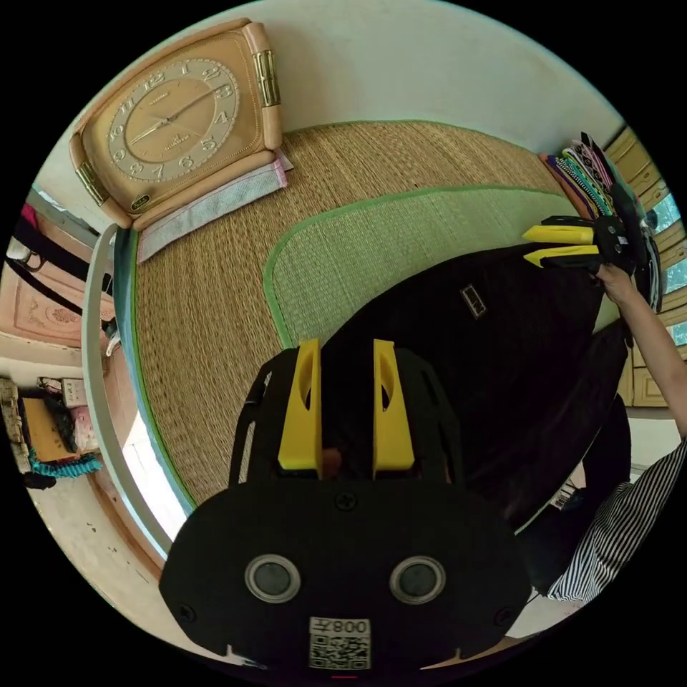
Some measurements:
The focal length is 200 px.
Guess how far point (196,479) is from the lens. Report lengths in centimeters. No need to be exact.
about 25 cm

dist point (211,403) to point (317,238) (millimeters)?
about 313 mm

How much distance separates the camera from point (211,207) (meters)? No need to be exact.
about 0.28 m

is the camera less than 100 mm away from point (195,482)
no

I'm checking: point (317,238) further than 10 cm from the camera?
yes

